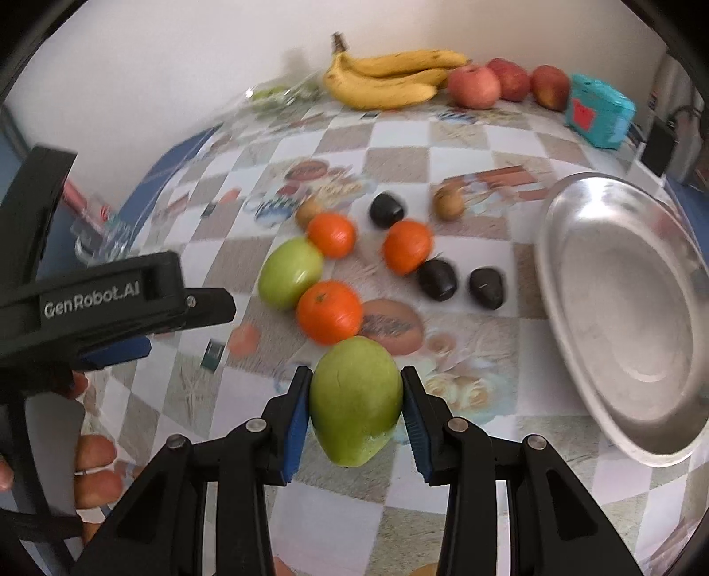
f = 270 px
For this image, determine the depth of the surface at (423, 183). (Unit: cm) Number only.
21.8
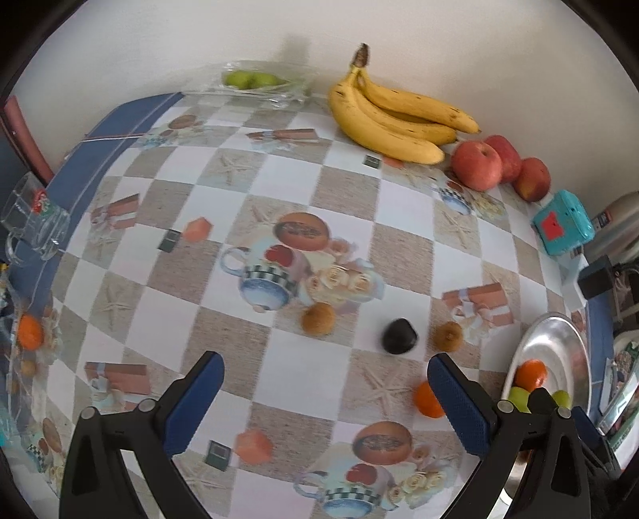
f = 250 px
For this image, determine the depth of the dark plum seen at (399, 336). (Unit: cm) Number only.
17.8
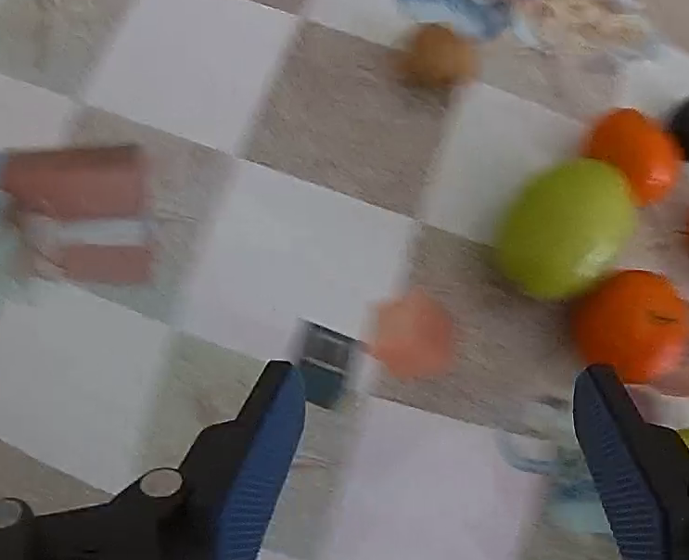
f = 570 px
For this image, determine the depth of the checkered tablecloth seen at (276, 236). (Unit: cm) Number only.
18.8
